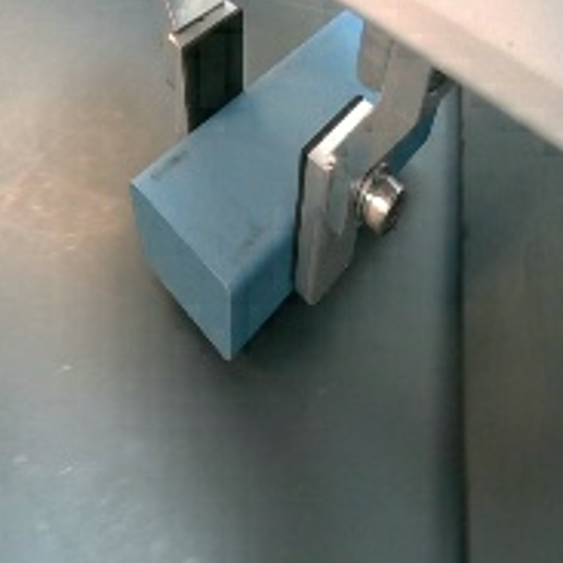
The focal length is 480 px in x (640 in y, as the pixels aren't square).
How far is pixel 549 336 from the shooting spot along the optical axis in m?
0.128

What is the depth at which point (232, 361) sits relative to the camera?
0.144 m

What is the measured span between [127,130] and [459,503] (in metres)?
0.148

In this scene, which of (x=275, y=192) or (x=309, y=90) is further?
(x=309, y=90)

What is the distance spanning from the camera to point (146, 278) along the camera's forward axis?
0.154 meters

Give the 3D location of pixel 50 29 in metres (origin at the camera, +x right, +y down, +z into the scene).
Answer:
(-0.102, -0.084, 0.205)

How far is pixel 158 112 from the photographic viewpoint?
0.188 meters

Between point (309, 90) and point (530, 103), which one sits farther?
point (309, 90)

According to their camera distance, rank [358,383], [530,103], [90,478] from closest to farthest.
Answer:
[530,103] → [90,478] → [358,383]

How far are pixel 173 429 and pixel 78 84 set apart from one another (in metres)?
0.121

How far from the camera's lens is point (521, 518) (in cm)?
11.3

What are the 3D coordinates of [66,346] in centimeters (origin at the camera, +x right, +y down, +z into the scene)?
(-6.6, 1.5, 14.1)

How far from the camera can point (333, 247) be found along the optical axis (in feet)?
0.434

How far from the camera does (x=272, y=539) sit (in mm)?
123

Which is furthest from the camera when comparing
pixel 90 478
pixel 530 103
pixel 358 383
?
pixel 358 383

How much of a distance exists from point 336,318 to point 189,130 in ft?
0.213

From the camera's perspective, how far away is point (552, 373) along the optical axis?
12.3cm

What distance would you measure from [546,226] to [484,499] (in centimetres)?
6.2

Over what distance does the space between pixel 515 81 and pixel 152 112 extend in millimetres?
149

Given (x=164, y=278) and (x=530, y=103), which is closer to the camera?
(x=530, y=103)

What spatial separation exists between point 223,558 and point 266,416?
32 mm

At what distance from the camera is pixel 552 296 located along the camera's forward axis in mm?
132

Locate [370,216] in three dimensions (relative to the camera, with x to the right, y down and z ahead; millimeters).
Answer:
(21, -12, 118)
